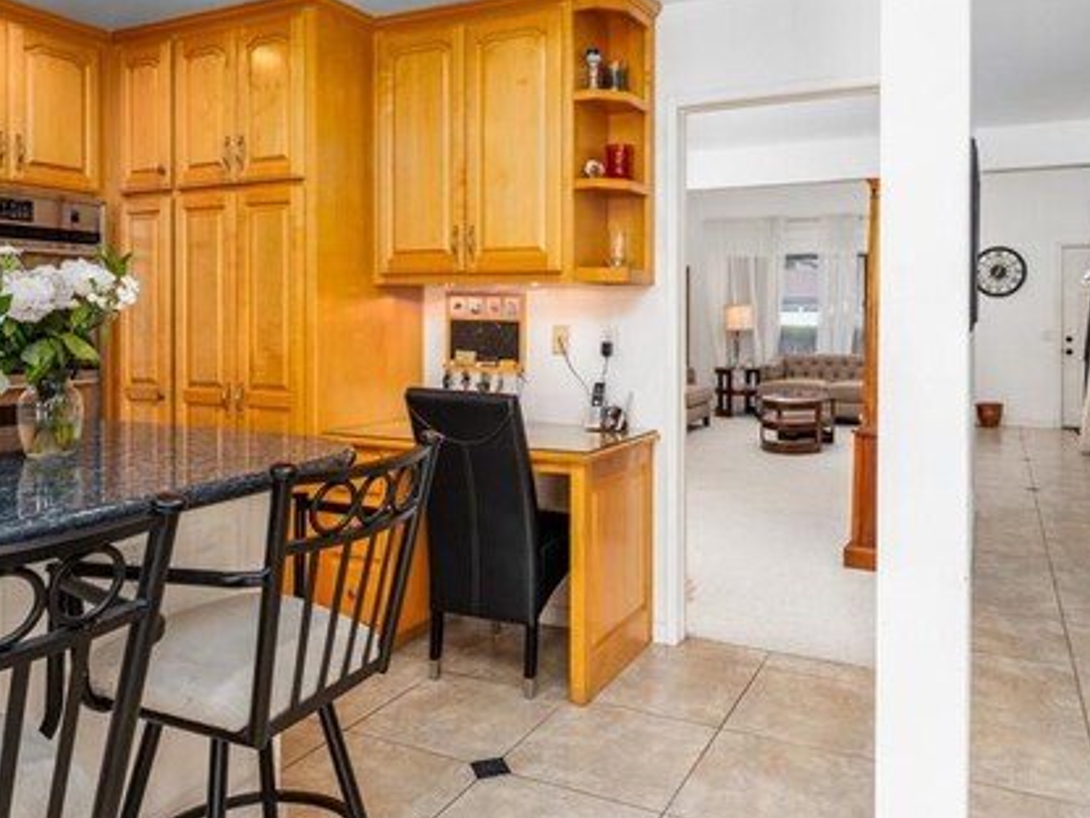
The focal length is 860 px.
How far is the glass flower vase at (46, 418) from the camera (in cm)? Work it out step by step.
Edge pixels: (46, 380), (46, 457)
Real size: about 15.5 cm
Apparent size = 457 - 380 = 77 px
Distance from the camera = focal length * real size / apparent size = 860 * 15.5 / 77 = 173.1 cm
